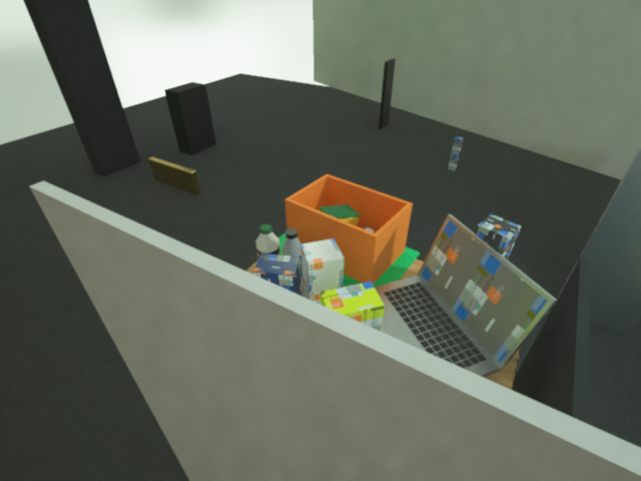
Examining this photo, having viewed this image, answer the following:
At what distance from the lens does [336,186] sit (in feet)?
3.777

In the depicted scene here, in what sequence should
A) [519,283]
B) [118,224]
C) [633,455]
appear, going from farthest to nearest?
[519,283] > [118,224] > [633,455]

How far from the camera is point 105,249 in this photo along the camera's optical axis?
499mm

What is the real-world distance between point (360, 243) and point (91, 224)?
0.609 metres

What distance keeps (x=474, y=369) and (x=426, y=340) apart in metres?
0.114

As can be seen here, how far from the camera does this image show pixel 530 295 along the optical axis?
72.4cm

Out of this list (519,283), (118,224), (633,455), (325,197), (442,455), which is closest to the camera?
(633,455)

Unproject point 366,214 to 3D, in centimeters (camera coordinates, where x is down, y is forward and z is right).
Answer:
(-8.0, 113.0, 14.2)

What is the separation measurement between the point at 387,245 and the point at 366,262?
7.6cm

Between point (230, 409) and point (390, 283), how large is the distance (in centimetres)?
55.3

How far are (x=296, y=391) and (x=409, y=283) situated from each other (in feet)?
2.087

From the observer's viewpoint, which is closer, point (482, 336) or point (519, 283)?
point (519, 283)

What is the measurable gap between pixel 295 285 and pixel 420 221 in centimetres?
202.1

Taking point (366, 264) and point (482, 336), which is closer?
point (482, 336)

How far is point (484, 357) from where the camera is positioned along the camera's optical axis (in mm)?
800

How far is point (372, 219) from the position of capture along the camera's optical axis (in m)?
1.125

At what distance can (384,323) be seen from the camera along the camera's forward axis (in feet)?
2.884

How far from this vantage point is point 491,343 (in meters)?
0.800

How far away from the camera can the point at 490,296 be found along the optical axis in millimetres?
806

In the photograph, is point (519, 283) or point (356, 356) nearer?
point (356, 356)

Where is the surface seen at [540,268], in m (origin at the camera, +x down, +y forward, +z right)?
(0.170, 2.240, 1.357)

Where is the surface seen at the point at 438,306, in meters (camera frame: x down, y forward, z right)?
(0.167, 0.923, 0.299)

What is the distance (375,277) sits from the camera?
0.991 meters
